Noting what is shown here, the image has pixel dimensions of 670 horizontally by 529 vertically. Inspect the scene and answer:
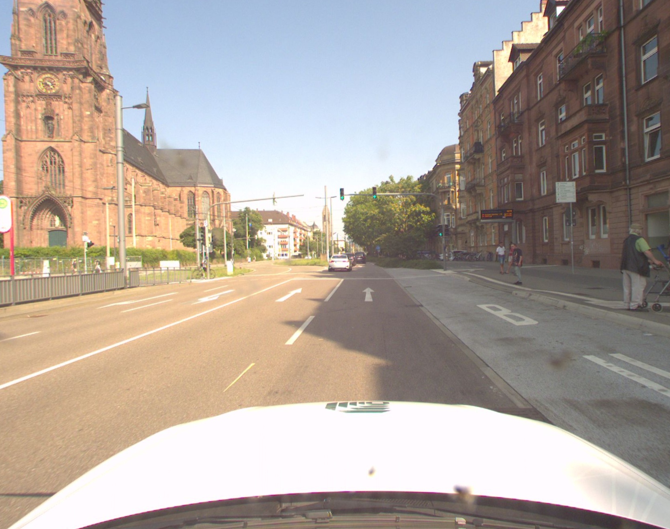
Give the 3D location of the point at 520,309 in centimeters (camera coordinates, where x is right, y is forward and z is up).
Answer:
(439, 907, -104)

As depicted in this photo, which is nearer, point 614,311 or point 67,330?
point 614,311

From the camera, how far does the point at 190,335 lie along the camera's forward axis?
7.81 meters

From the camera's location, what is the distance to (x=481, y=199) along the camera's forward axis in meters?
43.2

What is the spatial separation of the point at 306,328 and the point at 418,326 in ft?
7.63

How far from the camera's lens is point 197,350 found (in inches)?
256

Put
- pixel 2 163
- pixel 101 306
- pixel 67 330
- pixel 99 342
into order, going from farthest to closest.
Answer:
pixel 2 163
pixel 101 306
pixel 67 330
pixel 99 342

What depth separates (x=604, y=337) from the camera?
6074 mm

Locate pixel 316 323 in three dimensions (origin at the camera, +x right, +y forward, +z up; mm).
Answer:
(-380, 8716, -1271)

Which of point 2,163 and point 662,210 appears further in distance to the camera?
point 2,163

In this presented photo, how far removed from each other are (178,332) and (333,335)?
310 cm

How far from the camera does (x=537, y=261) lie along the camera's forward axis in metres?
29.6

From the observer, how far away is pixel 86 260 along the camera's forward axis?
173 ft

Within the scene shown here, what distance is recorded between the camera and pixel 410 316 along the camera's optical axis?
31.0 ft

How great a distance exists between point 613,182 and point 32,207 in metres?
74.4

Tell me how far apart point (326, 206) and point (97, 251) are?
102ft

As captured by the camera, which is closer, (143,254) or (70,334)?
(70,334)

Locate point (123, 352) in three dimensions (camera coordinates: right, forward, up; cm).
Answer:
(-335, 642, -138)

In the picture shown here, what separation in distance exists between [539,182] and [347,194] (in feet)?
48.3

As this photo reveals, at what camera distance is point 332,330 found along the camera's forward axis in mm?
7956

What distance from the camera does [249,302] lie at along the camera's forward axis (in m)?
12.7

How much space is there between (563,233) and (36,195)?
7316cm

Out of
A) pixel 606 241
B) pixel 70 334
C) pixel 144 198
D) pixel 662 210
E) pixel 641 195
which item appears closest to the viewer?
pixel 70 334
